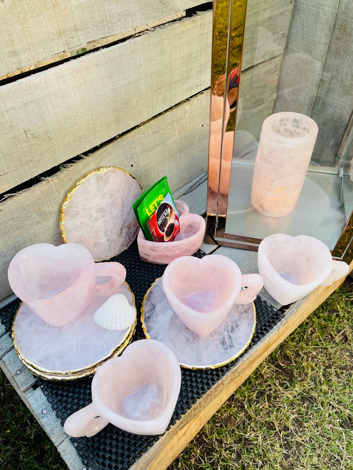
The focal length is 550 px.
### What's the white seashell at [115, 313]'s width?
39 millimetres

### the depth at the green coffee sachet at [150, 204]?
562 millimetres

### the rose quartz heart cup at [60, 279] broader than 130 millimetres
(yes/no)
No

### Can u tell how long the rose quartz heart cup at [60, 279] is
108 millimetres

### The rose quartz coaster at [68, 341] — how long is it?
110 millimetres

### Guess how far the rose quartz coaster at [68, 341] is from the lens.
501 millimetres

